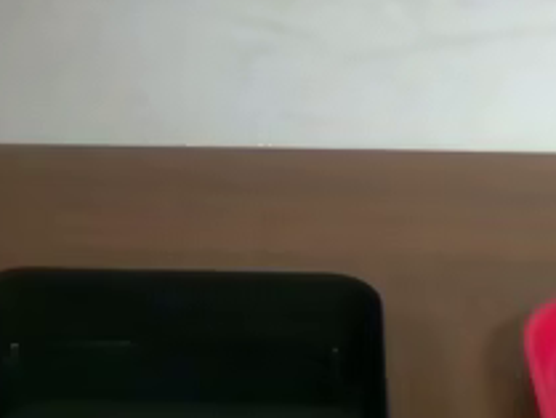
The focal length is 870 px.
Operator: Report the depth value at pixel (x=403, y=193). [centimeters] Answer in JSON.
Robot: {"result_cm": 55.6}
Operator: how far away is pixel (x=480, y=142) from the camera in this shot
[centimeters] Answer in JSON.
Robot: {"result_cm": 61.2}
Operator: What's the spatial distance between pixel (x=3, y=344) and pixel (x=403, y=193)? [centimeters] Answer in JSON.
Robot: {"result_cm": 27.2}
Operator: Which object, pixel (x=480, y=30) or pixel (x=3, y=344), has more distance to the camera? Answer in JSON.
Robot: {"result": "pixel (x=480, y=30)"}
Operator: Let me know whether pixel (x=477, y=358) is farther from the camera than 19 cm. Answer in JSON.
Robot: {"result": true}
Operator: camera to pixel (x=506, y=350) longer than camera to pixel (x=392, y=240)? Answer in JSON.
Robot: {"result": false}
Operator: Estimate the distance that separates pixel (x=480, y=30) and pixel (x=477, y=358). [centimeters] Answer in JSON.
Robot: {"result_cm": 26.3}
